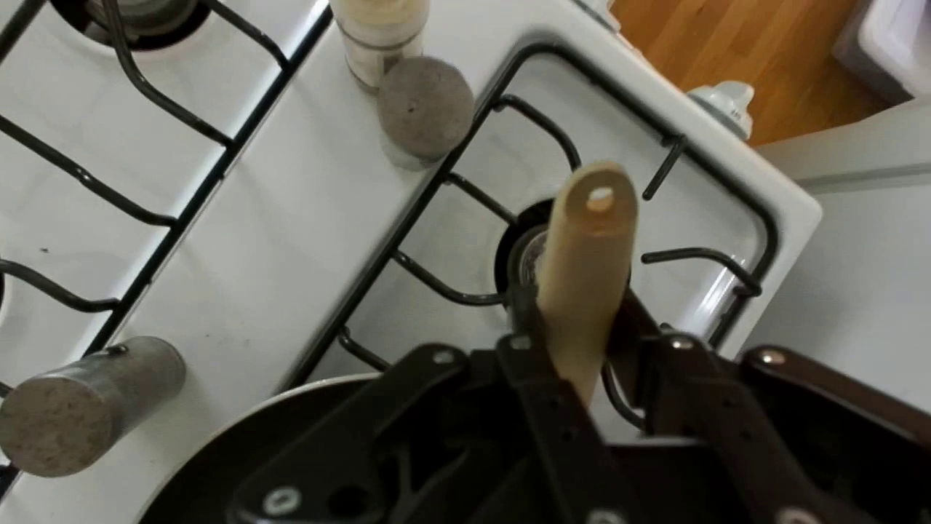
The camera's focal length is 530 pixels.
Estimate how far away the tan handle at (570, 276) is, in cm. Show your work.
Real size ~ 2.3 cm
Edge pixels: (540, 270), (624, 289)
Size in the image = sqrt((624 - 540)**2 + (289 - 270)**2) = 86 px
Depth = focal length * real size / size in the image = 530 * 2.3 / 86 = 14.2 cm
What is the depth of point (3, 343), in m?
0.322
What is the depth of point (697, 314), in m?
0.388
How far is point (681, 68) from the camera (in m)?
1.366
